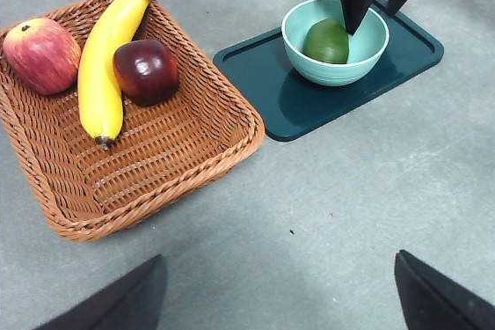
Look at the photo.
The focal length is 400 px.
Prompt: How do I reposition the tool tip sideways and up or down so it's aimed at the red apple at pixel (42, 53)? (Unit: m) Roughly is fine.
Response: left: 0.24, then up: 0.04

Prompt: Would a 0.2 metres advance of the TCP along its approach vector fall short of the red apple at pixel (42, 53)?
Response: yes

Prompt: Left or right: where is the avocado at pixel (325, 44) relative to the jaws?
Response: right

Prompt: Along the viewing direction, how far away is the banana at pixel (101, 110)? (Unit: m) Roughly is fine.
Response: 0.39

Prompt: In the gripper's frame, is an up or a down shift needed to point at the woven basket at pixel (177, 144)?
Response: down

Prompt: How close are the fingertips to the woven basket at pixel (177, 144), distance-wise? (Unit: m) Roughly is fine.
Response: 0.32

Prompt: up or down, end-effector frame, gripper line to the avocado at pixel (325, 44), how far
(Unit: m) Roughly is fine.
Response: up: 0.04

